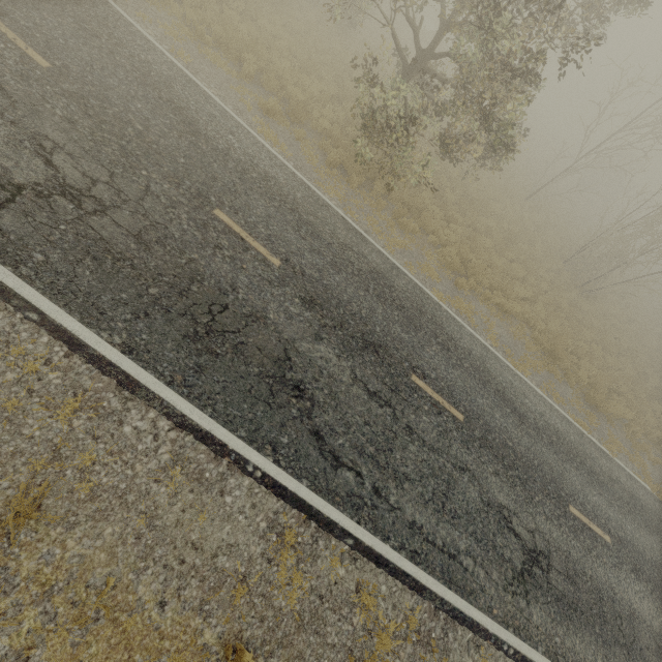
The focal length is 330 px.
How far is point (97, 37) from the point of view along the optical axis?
7.74 m

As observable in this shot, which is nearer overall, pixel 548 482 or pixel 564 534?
pixel 564 534

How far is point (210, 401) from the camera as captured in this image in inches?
208

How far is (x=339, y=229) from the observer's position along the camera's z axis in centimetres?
944

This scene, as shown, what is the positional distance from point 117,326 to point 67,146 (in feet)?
12.1

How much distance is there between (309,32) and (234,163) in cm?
1332

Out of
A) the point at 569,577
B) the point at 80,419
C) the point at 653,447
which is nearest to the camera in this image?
the point at 80,419

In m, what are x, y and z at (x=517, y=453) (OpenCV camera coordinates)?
(4.98, 3.27, 8.83)

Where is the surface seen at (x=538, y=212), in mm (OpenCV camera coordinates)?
(15341, -8761, 24484)

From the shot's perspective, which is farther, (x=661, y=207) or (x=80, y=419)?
(x=661, y=207)

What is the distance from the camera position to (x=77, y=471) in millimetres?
4188

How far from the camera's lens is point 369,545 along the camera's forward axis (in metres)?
5.62

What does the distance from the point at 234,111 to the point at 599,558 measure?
15.8 m

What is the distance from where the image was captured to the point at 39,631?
345cm

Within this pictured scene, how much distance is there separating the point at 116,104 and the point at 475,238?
42.9ft

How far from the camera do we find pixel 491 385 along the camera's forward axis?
979 centimetres

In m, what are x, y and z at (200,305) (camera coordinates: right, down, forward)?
(-2.34, -0.45, 5.92)

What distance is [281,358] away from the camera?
631 cm

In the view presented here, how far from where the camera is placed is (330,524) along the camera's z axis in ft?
17.9

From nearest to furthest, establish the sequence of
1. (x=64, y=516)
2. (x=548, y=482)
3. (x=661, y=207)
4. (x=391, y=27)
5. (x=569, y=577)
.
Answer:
(x=64, y=516) < (x=569, y=577) < (x=548, y=482) < (x=391, y=27) < (x=661, y=207)

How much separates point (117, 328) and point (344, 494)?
4.60 m

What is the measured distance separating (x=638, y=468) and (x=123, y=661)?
1718 centimetres

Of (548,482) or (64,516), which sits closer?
(64,516)
